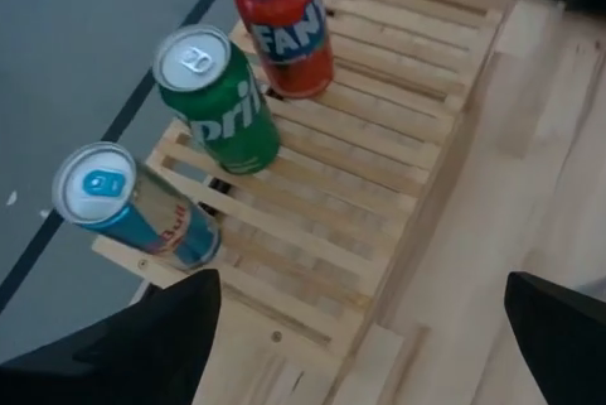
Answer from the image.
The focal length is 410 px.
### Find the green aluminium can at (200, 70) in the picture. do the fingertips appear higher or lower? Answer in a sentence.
In the picture, the fingertips appear lower than the green aluminium can at (200, 70).

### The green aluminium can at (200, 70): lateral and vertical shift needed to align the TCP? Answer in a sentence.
Move 0.100 m left and 0.059 m up.

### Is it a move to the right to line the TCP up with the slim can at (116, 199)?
no

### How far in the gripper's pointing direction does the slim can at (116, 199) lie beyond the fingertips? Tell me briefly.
About 0.125 m, forward only.

